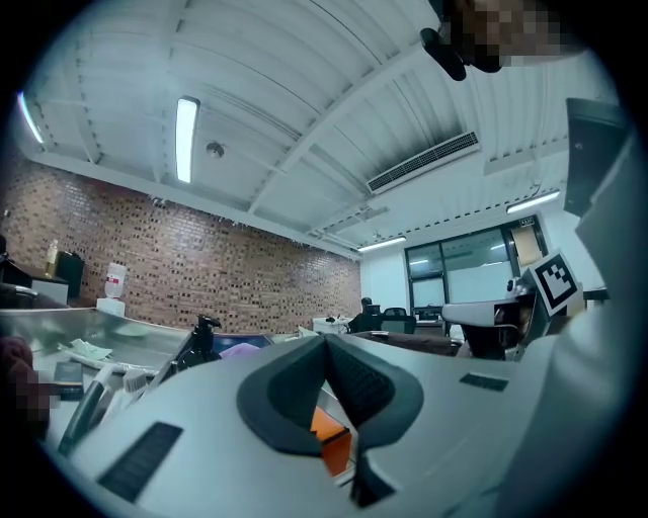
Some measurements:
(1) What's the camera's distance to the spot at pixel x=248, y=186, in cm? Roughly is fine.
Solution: 297
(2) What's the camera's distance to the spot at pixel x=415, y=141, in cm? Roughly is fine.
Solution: 185
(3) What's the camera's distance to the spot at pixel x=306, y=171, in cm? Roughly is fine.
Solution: 264
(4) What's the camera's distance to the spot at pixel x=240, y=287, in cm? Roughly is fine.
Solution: 310
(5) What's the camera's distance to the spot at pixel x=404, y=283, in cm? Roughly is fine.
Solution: 508
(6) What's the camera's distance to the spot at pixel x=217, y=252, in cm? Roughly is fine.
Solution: 288
